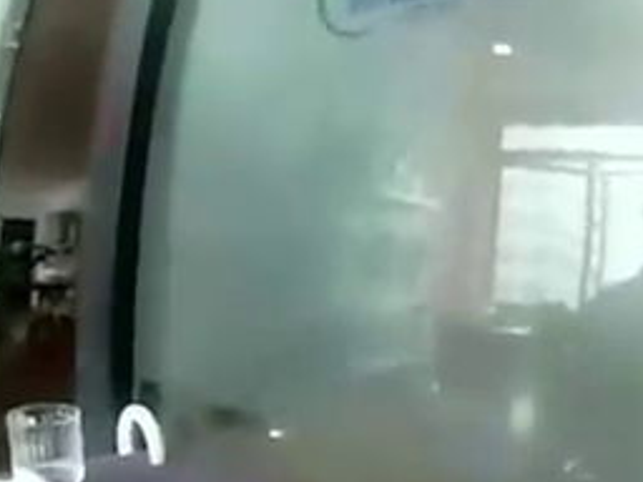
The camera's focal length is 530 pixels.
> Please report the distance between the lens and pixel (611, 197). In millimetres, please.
I'd say 344 millimetres.
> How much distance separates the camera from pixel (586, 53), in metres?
Its depth is about 0.36 metres.
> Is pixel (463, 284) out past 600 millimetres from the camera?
No
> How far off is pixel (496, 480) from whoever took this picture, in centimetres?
38 centimetres or so.
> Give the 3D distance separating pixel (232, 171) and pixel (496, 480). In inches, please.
Around 17 inches, point to point.
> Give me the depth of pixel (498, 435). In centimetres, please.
About 38 centimetres.
